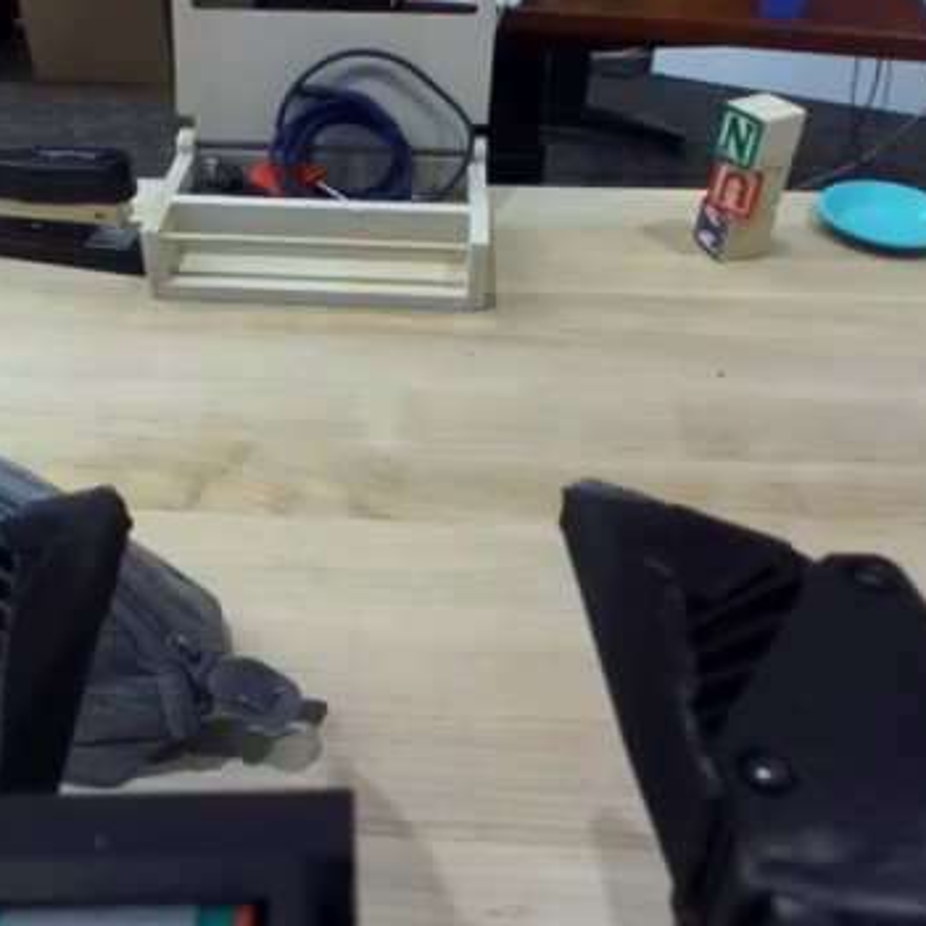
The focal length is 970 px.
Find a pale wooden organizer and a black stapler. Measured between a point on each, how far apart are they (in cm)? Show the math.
Pale wooden organizer: at (302, 251), depth ≈ 53.7 cm
Black stapler: at (1, 201), depth ≈ 55.5 cm
Gap in the image plane ≈ 17.7 cm
Depth gap = 55.5 - 53.7 = 1.8 cm
Distance = sqrt(gap in the image plane^2 + depth gap^2) = sqrt(17.7^2 + 1.8^2) = 17.8 cm
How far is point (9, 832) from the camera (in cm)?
9.9
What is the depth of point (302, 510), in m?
0.404
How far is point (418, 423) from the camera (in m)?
0.447
